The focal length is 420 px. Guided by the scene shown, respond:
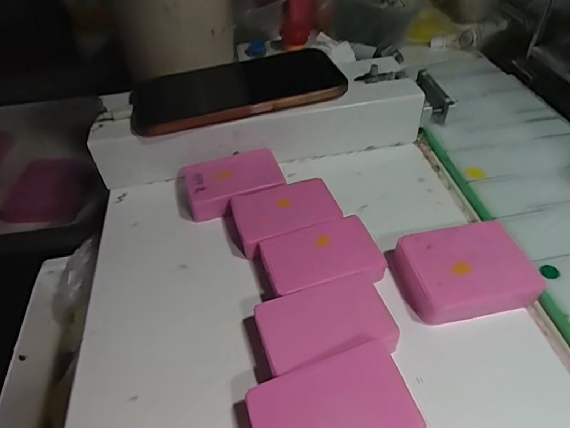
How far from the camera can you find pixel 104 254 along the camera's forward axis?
12.05 inches

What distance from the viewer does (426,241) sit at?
25.8 cm

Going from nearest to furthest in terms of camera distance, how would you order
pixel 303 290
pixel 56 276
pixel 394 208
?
1. pixel 303 290
2. pixel 394 208
3. pixel 56 276

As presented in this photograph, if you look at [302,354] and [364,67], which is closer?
[302,354]

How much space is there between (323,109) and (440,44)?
27.7 cm

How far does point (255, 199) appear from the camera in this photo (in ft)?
0.970

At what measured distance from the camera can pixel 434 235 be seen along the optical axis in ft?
0.853

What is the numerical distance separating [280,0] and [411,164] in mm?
245

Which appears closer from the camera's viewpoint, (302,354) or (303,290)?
(302,354)

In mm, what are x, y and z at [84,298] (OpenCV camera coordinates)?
(-156, 66, 330)

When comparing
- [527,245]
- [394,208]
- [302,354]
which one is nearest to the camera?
[302,354]

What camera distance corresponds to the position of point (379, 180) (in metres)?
0.327

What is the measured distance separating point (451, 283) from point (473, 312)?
0.020 m

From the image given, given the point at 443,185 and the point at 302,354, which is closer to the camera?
the point at 302,354

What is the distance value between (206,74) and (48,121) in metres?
0.396

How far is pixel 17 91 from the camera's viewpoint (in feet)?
2.180

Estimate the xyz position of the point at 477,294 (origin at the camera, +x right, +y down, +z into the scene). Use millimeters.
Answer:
(104, 43, 228)

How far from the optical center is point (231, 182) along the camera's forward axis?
0.998 ft

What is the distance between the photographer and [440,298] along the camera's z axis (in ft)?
0.753

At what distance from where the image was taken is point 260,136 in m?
0.329

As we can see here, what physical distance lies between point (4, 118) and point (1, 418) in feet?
1.768

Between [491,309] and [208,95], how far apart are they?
0.313 m

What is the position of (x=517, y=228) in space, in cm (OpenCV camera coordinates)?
(15.0, 0.9, 27.4)
